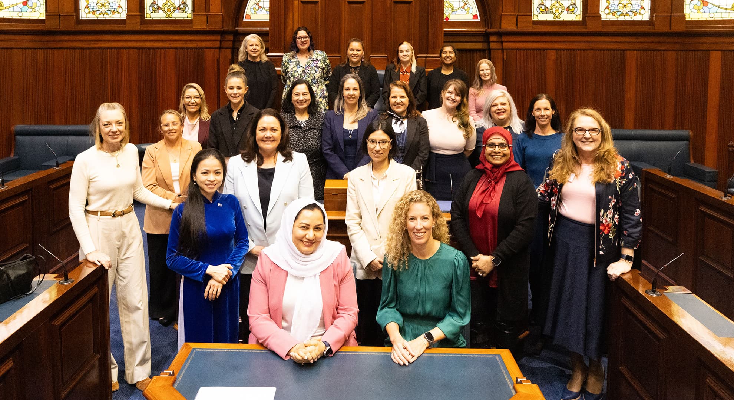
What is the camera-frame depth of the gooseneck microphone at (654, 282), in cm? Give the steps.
Opposite edges: (680, 253), (656, 296)
Actual span across the view ~ 19.8 cm
Apparent span = sqrt((680 - 656)**2 + (296 - 253)**2) = 49 px
Focal length ~ 620 px
Distance = focal length * actual span / apparent span = 620 * 19.8 / 49 = 250.5 cm
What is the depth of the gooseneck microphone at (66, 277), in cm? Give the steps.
Opposite edges: (40, 244), (64, 284)
Actual span across the view ~ 19.1 cm
Apparent span = sqrt((64 - 40)**2 + (284 - 244)**2) = 47 px
Distance = focal length * actual span / apparent span = 620 * 19.1 / 47 = 252.0 cm
